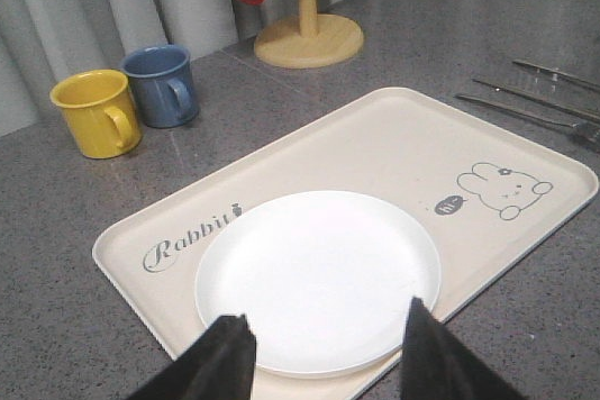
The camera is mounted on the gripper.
Quick check: the yellow mug at column 93, row 99 wider than 2 inches?
=> Yes.
If I'm looking through this camera, how far away is the blue mug at column 158, row 71? Tell me briefly.
=> The camera is 24.5 inches from the blue mug at column 158, row 71.
From this vantage point, how far off is the round white plate? Tell me briefly.
=> About 17.1 inches.
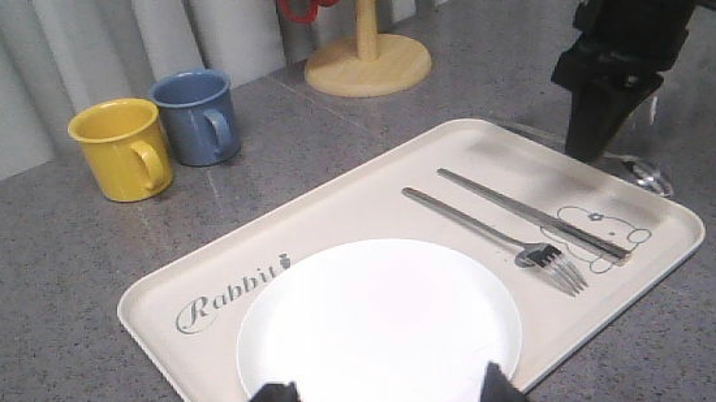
Quick check: the blue mug at column 194, row 100 wider than 2 inches?
=> Yes.
If I'm looking through this camera, how far away is the fork? Tell me briefly.
=> The camera is 19.0 inches from the fork.
From this vantage point, how far off is the yellow mug at column 119, row 135? Tell me briefly.
=> About 23.1 inches.
